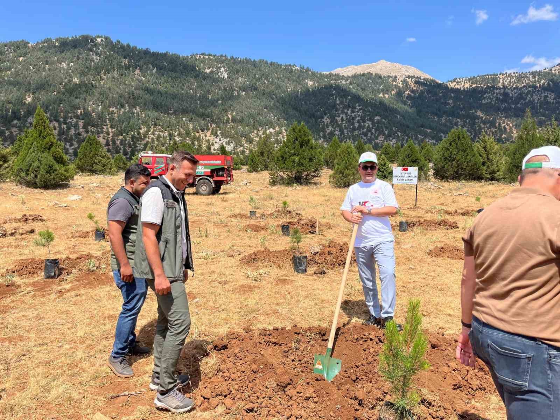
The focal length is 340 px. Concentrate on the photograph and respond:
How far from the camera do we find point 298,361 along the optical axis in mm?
3285

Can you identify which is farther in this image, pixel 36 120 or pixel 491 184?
pixel 491 184

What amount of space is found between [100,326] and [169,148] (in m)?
43.2

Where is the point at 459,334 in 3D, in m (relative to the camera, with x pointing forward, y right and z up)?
(4.11, 2.18, -1.52)

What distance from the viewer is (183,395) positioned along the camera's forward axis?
2797 millimetres

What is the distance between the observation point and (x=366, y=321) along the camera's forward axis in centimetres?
426

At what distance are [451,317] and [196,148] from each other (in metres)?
63.2

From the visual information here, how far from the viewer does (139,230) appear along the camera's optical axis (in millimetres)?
2588

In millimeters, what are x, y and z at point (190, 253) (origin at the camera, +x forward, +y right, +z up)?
(2869, -757, -373)

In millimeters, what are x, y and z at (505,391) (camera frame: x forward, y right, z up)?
(1561, 1044, -840)

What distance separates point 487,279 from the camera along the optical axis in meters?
1.58

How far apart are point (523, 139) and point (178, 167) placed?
2821 centimetres

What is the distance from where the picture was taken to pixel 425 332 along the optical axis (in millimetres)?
3840

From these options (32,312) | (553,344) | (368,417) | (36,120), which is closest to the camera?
(553,344)

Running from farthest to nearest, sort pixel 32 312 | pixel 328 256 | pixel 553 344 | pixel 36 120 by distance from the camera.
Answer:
pixel 36 120
pixel 328 256
pixel 32 312
pixel 553 344

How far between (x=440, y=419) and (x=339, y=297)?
1.19 metres

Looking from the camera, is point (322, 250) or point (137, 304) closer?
point (137, 304)

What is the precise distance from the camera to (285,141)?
23562 mm

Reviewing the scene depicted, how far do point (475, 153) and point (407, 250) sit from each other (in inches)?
803

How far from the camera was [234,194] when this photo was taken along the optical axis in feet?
61.6

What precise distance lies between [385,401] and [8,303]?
5521mm

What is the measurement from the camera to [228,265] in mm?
6879

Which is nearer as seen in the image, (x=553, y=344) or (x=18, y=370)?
(x=553, y=344)
